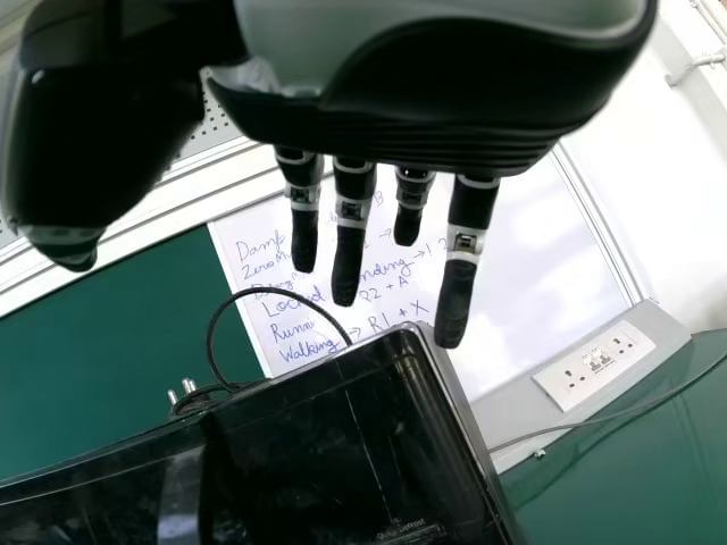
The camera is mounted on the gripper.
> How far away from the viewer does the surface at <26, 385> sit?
approximately 66.7cm
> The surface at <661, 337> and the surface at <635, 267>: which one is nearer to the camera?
the surface at <661, 337>
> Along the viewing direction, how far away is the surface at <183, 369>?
approximately 71.1cm
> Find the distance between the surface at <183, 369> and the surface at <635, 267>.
approximately 101.9cm
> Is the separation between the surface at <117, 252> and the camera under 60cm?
no
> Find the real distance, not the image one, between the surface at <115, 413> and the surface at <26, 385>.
approximately 25.6cm
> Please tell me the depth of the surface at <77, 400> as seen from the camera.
approximately 67.4cm
